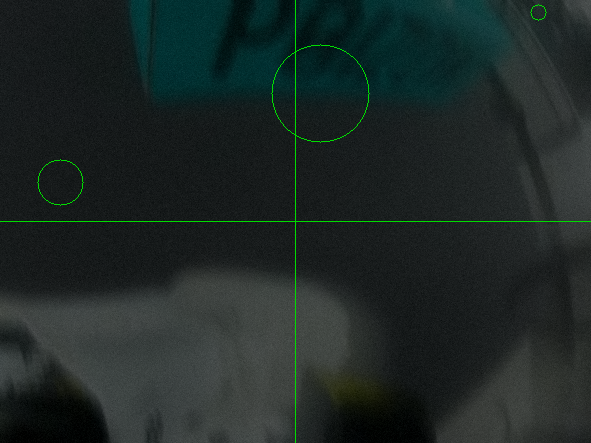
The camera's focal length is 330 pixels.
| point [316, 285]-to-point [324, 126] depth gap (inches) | 1.9 |
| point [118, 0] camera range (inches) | 10.3 |
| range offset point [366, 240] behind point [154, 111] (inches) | 2.1 |
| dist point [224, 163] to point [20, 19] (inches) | 11.4 |
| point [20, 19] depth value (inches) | 8.3 |
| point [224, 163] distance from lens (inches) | 10.2 |
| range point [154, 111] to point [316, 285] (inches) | 7.8 |
